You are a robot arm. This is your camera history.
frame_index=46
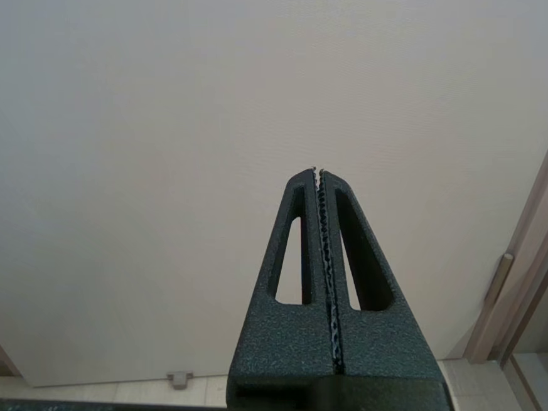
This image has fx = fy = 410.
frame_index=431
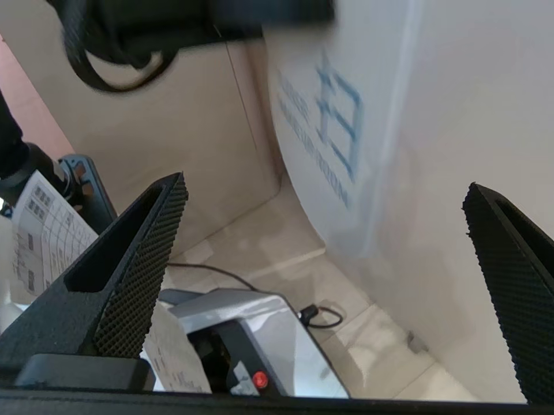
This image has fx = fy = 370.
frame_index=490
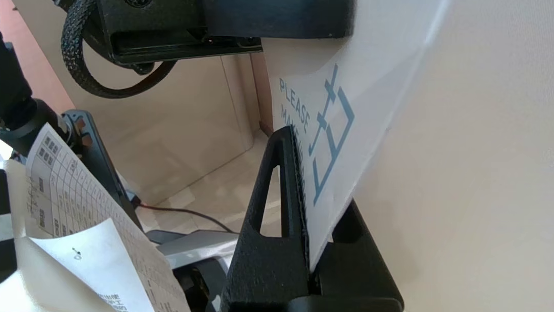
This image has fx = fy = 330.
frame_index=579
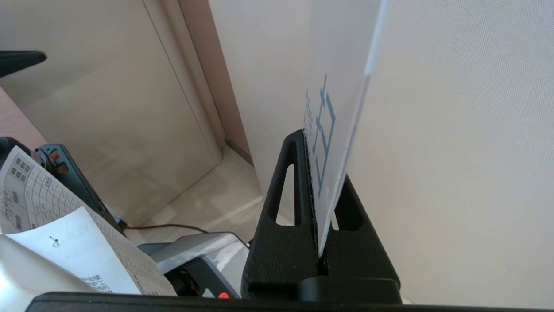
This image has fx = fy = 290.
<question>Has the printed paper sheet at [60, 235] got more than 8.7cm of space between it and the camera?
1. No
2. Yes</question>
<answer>2.</answer>
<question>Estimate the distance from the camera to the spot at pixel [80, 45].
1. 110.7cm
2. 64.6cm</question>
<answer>2.</answer>
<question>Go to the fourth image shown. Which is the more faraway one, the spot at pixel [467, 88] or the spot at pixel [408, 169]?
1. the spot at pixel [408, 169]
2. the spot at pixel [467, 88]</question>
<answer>1.</answer>
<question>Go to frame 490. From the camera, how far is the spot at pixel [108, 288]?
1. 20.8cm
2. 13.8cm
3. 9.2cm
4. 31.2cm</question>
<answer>1.</answer>
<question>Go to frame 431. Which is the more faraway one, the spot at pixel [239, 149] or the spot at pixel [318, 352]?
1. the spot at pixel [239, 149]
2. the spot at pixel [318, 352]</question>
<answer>1.</answer>
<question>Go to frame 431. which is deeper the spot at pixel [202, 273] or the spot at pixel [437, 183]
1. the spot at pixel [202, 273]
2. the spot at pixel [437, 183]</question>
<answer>1.</answer>
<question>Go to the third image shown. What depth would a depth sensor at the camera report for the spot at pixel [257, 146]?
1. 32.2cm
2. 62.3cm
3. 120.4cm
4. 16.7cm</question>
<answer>3.</answer>
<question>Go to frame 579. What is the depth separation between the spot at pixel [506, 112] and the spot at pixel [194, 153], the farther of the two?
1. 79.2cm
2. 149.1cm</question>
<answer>1.</answer>
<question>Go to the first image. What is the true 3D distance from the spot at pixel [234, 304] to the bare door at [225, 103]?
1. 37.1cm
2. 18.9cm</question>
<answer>1.</answer>
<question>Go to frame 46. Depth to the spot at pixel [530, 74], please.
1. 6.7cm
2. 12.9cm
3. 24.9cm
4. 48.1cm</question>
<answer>4.</answer>
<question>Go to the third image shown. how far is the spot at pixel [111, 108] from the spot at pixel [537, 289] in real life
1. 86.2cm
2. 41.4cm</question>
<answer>1.</answer>
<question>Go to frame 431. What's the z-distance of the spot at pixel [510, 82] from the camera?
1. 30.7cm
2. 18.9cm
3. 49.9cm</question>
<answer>1.</answer>
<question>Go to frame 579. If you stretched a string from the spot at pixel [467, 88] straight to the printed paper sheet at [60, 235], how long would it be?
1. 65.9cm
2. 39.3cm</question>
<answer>2.</answer>
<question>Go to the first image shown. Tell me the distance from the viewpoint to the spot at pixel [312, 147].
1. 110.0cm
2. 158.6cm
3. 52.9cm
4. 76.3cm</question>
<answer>3.</answer>
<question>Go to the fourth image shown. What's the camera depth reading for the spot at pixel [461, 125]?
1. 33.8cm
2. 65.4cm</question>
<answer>1.</answer>
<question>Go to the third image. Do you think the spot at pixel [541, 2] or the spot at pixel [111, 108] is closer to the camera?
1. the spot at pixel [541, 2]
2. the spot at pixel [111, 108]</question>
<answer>1.</answer>
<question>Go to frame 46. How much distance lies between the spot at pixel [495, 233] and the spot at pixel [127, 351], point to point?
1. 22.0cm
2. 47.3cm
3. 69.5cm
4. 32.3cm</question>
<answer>3.</answer>
